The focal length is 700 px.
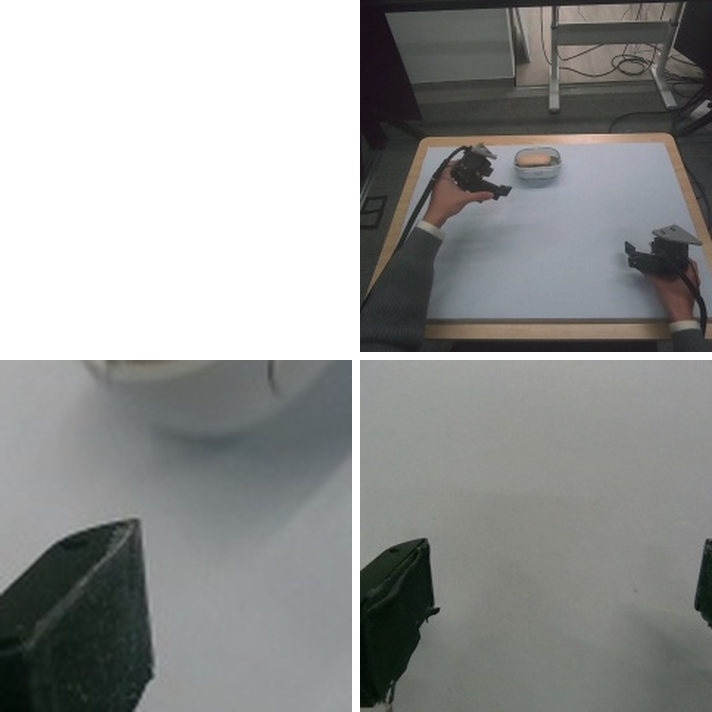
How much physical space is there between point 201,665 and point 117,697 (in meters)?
0.11

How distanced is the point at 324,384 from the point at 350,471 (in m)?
0.04

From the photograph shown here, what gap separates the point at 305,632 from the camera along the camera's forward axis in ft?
0.69

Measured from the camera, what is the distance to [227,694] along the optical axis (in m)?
0.21

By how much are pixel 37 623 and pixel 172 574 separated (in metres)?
0.14

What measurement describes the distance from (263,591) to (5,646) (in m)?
0.14

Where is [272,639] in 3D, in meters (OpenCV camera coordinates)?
(0.029, 0.031, 0.210)

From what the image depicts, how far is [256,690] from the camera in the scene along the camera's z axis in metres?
0.20

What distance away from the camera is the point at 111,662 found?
9.9 cm

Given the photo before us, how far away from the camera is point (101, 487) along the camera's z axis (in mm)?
246

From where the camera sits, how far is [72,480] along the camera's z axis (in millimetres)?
250

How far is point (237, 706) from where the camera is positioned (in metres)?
0.20

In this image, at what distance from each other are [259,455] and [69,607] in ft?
0.53

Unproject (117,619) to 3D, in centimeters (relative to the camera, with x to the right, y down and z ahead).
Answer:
(-0.8, 1.2, 10.1)

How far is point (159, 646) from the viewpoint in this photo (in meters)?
0.22

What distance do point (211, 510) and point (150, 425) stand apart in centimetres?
4.0

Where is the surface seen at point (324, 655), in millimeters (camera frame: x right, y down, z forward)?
(44, 36, 205)

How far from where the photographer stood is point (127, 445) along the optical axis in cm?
25.1

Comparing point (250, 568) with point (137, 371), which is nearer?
point (137, 371)
